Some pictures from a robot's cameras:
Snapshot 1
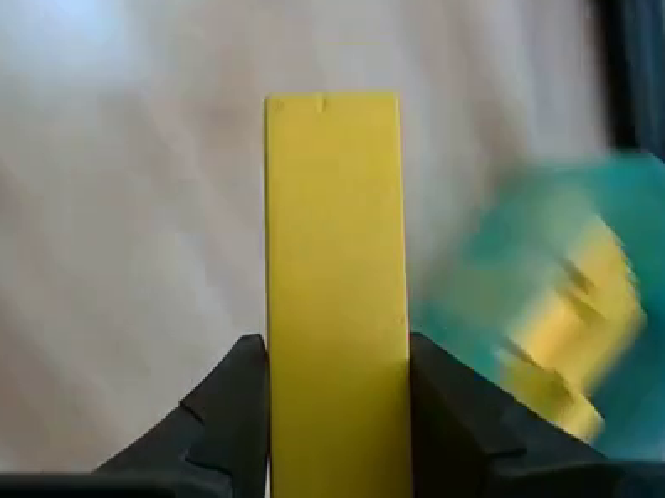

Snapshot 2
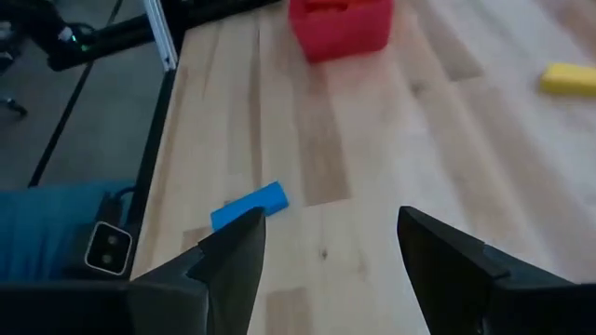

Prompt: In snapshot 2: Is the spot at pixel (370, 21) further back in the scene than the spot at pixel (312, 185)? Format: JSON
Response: {"estimate": true}

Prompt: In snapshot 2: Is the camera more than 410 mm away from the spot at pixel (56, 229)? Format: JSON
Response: {"estimate": true}

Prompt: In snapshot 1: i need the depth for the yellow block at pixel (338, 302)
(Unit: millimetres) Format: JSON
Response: {"estimate_mm": 95}

